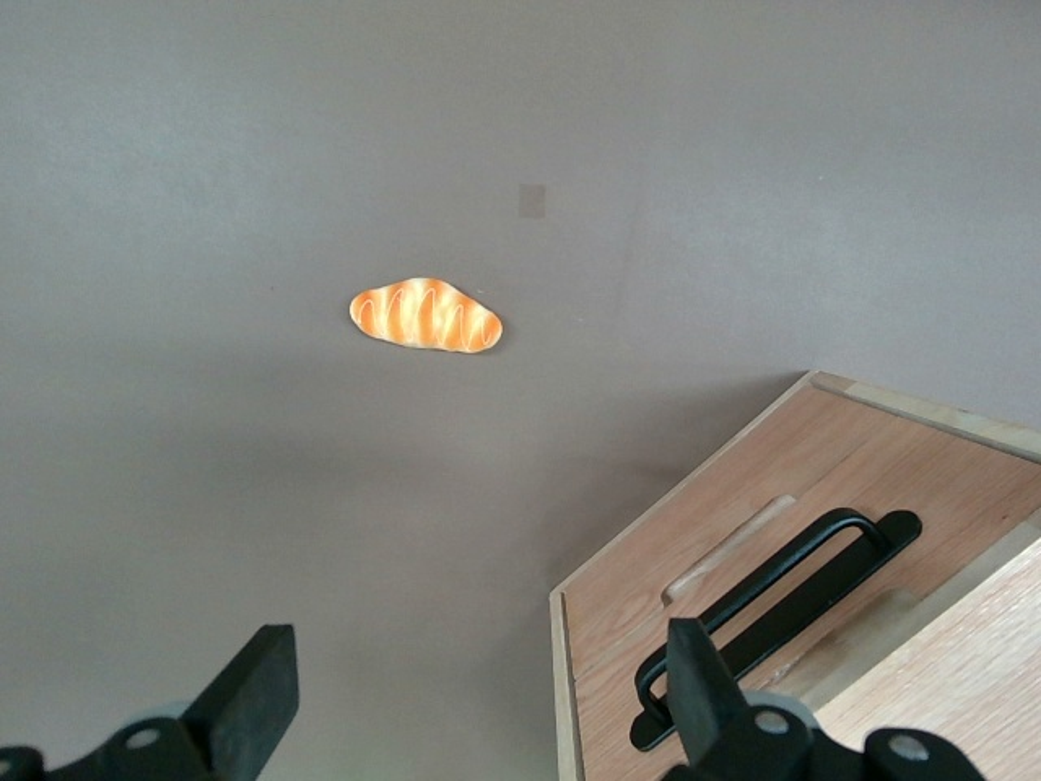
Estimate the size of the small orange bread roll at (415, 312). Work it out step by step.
Real size ≈ 13.3 cm
Edge pixels: (350, 306), (499, 320)
Apparent size = √((499 - 350)² + (320 - 306)²) = 150 px
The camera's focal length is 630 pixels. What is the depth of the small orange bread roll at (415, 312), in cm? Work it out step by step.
Depth = focal length · real size / apparent size = 630 · 13.3 / 150 = 55.9 cm
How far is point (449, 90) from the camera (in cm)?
55.2
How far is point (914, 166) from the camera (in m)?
0.561
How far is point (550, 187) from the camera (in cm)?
56.5
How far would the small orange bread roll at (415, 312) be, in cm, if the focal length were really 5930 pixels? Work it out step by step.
Depth = focal length · real size / apparent size = 5930 · 13.3 / 150 = 525.8 cm
